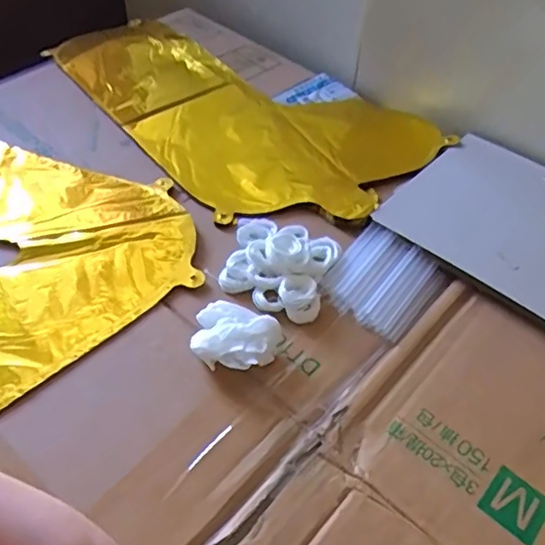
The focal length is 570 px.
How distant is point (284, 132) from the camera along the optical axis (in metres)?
0.546

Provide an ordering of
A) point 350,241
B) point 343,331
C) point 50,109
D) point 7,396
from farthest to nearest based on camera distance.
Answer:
point 50,109, point 350,241, point 343,331, point 7,396

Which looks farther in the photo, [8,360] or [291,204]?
[291,204]

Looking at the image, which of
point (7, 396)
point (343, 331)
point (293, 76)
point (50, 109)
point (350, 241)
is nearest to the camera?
point (7, 396)

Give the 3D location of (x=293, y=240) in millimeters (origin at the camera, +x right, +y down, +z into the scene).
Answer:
(16, -23, 419)

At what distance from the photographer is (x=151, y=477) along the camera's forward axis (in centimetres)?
32.8

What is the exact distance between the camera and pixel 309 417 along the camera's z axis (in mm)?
356

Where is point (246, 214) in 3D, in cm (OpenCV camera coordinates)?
(-2.1, -4.8, 46.6)

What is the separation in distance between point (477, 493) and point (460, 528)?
0.025m

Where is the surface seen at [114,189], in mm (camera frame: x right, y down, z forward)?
(-131, -69, 472)

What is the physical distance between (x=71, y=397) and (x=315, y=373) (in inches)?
6.15

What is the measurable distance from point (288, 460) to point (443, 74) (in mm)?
480

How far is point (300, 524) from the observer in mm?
315

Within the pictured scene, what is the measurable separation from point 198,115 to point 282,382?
11.76 inches

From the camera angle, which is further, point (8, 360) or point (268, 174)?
point (268, 174)

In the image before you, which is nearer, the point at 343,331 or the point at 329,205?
the point at 343,331

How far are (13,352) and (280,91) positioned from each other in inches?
15.55

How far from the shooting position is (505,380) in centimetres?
38.2

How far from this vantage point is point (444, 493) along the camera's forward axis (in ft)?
1.080

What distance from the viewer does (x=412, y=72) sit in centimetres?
63.0

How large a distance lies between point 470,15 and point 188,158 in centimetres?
33.9

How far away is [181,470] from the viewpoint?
1.087 ft

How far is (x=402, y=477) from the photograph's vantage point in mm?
334
